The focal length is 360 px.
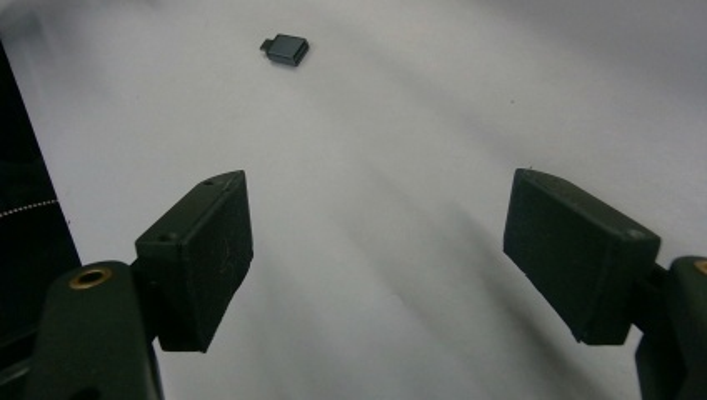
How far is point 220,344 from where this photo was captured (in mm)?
140

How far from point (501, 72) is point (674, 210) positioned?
7.9cm

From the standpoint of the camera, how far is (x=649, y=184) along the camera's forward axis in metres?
0.117

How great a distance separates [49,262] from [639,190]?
26.7 centimetres

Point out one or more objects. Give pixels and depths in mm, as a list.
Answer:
- small dark block (285, 47): 188 mm

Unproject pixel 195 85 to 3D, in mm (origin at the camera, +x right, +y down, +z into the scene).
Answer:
(-90, -66, 208)

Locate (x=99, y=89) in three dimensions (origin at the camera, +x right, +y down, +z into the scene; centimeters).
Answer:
(-16.6, -7.3, 23.6)

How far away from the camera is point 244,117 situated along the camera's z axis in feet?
0.609

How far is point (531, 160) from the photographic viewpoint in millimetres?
133

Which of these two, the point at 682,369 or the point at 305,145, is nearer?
the point at 682,369

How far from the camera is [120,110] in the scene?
0.220 metres

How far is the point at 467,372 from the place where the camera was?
111mm

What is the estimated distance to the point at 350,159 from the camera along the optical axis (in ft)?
0.512

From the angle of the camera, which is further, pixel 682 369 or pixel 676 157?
pixel 676 157

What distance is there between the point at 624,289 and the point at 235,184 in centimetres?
8.8

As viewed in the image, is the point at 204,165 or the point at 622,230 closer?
the point at 622,230

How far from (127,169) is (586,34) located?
0.754ft

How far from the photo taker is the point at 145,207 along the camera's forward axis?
0.592 ft
